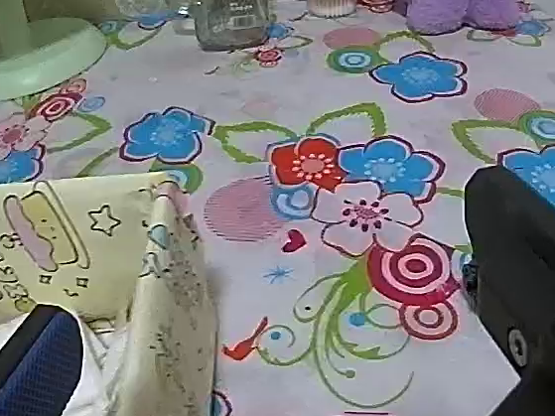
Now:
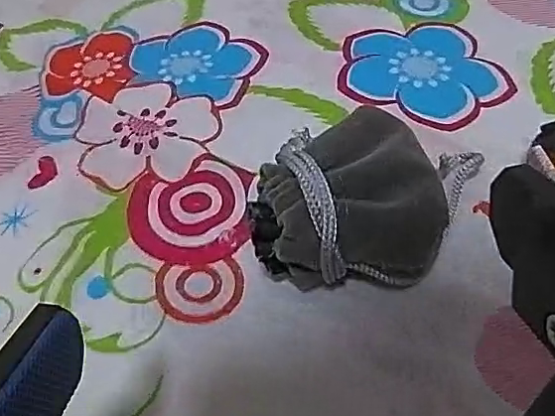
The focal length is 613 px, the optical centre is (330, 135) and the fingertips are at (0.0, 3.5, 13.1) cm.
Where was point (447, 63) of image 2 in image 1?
out of view
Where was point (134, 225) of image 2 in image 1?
[374, 280]
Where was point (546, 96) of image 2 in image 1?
out of view
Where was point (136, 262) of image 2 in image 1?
[382, 303]
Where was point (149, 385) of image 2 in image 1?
[403, 379]
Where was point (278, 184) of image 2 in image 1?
[473, 256]
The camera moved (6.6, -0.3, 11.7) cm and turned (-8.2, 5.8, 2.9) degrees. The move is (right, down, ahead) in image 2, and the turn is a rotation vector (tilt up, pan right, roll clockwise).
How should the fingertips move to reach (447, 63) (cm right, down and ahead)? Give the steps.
In image 1: out of view, so can't triangulate
Depth by eye ≈ 28.8 cm
Right of the camera ≈ 5.6 cm
Down from the camera ≈ -3.5 cm
Offset = (right, down, depth) - fingertips = (5.6, -3.5, 28.8) - (0.0, 3.5, 13.1) = (5.6, -7.0, 15.7) cm
Between the fingers? no
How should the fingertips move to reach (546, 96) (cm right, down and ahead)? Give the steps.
In image 1: out of view, so can't triangulate
Depth by eye ≈ 26.6 cm
Right of the camera ≈ 9.8 cm
Down from the camera ≈ -1.8 cm
Offset = (right, down, depth) - fingertips = (9.8, -1.8, 26.6) - (0.0, 3.5, 13.1) = (9.8, -5.3, 13.5) cm
Between the fingers? no
